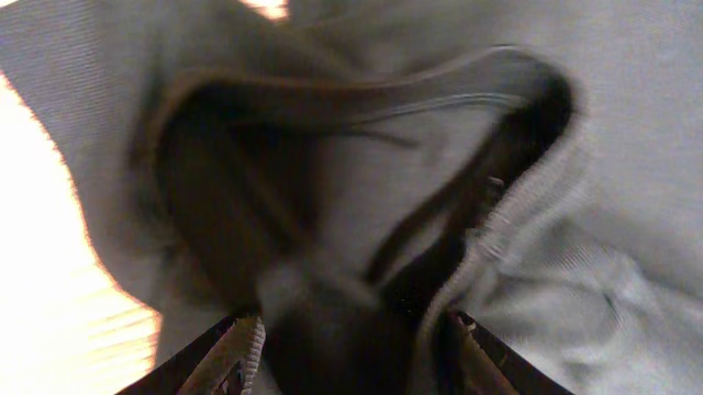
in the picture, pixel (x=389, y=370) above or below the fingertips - below
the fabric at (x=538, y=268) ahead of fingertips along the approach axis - 36mm
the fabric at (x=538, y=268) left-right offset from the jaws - right 69mm
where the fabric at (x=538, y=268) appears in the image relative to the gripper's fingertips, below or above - above
